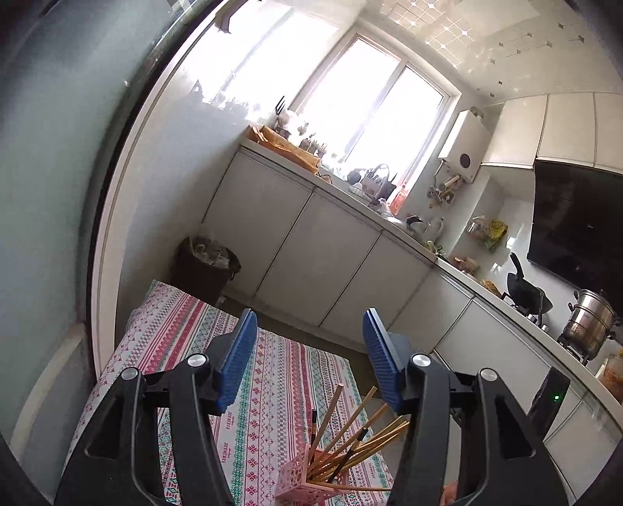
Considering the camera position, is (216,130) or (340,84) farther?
(340,84)

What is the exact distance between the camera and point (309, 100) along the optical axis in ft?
5.02

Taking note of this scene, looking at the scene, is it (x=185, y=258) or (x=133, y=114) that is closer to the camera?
(x=133, y=114)

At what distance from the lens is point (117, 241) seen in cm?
21.3

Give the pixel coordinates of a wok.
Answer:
[526,288]

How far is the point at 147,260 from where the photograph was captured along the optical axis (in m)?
0.57

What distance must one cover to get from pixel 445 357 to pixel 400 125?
1677 millimetres

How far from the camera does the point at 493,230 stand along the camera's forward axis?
1424 mm

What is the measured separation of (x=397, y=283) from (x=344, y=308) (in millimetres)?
327

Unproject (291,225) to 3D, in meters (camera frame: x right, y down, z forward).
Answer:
(-0.096, -0.138, 1.114)

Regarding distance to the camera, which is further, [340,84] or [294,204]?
[340,84]

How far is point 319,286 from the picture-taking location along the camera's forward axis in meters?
1.23

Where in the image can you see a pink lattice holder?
[302, 481]

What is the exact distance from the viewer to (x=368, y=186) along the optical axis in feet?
5.28

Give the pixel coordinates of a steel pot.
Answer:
[590,325]

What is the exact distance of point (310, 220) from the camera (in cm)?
111.6

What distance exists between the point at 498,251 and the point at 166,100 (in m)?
1.92

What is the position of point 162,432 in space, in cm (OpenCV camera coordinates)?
(-23.0, 27.3, 23.9)

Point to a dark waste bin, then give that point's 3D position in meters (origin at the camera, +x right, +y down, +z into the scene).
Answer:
(206, 269), at (-0.404, 0.053, 0.864)

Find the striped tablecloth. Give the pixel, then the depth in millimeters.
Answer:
(187, 335), 461 millimeters

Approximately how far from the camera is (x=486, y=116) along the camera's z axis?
1417 millimetres

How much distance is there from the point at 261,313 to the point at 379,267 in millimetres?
671
